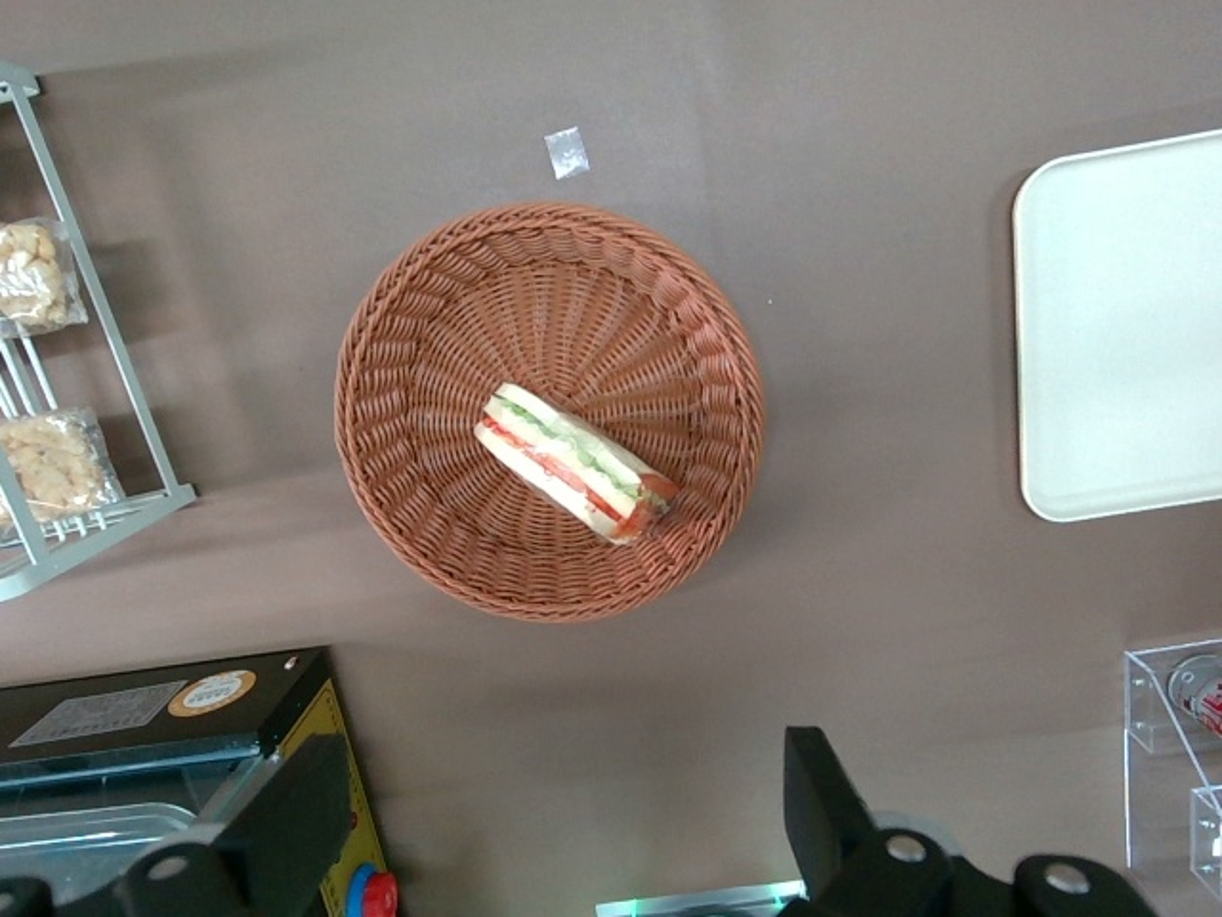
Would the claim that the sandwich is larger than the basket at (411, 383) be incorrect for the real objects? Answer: Yes
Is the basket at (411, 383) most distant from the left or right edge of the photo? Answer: Right
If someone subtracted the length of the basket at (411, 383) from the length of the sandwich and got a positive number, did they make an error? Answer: Yes
